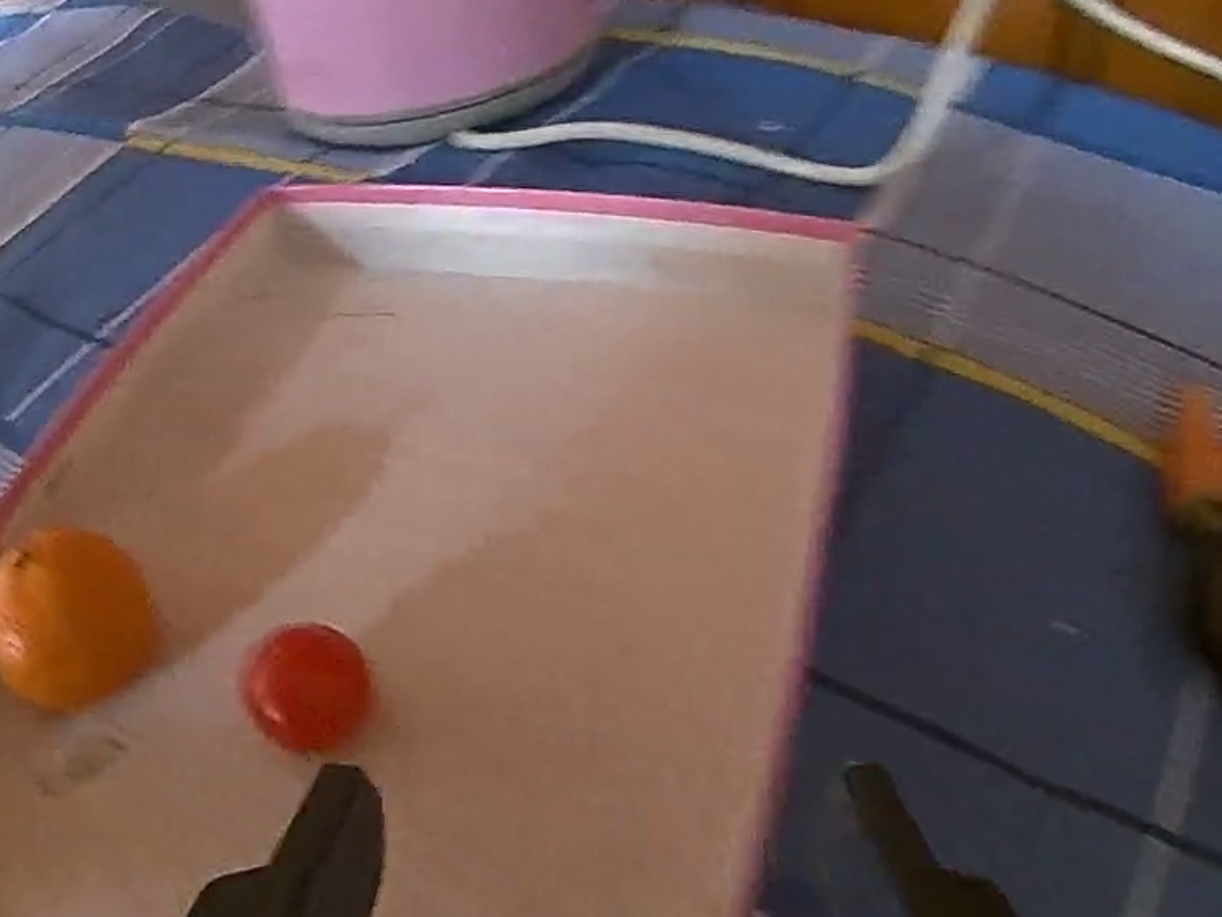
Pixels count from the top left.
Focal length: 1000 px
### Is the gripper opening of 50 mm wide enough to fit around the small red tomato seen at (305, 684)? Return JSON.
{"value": true}

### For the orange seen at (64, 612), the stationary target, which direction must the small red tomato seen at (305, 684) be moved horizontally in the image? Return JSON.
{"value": "left"}

